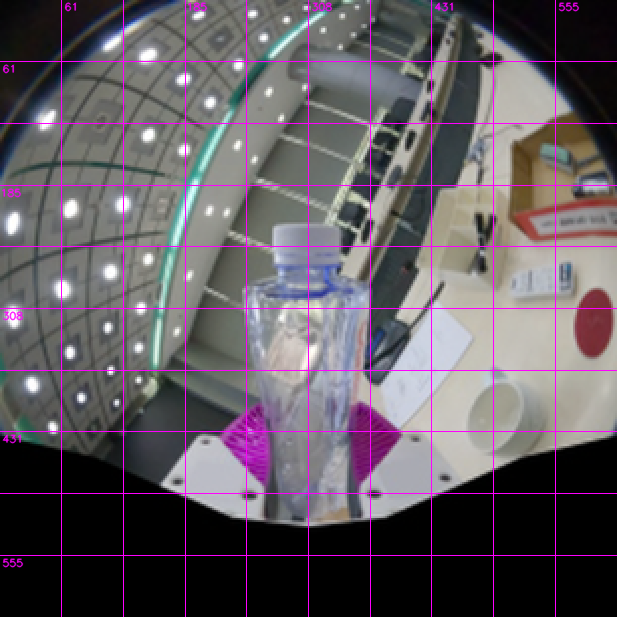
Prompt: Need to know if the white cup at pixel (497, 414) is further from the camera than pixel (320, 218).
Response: no

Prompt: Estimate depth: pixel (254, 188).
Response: 4.91 m.

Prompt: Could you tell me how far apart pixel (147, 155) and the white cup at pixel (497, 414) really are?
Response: It comes to 2.83 m.

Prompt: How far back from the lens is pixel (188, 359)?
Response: 4.60 m.

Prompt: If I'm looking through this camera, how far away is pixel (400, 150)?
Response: That's 1.90 m.

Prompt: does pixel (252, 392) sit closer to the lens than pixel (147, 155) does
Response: no

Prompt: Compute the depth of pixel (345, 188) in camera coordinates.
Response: Around 4.94 m.

